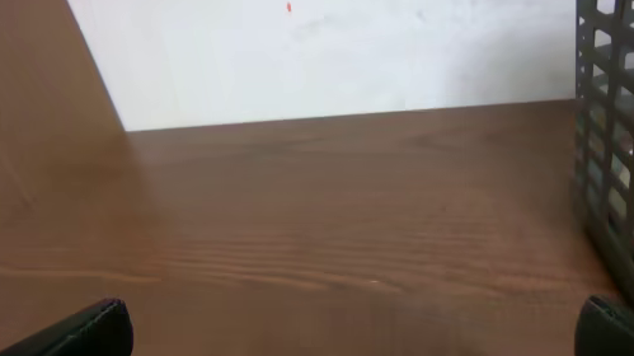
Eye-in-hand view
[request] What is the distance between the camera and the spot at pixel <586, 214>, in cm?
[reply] The spot at pixel <586, 214> appears at a camera distance of 32.8 centimeters.
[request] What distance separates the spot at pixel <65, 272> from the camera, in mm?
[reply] The spot at pixel <65, 272> is at a depth of 424 millimeters.
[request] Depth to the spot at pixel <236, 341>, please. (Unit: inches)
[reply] In this image, the depth of the spot at pixel <236, 341> is roughly 12.3 inches.
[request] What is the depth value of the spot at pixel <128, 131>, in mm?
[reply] The estimated depth of the spot at pixel <128, 131> from the camera is 757 millimeters.
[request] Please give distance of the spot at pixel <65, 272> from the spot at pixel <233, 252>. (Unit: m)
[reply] Between the spot at pixel <65, 272> and the spot at pixel <233, 252>, the distance is 0.178 meters.
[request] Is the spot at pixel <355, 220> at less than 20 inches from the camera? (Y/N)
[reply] Y
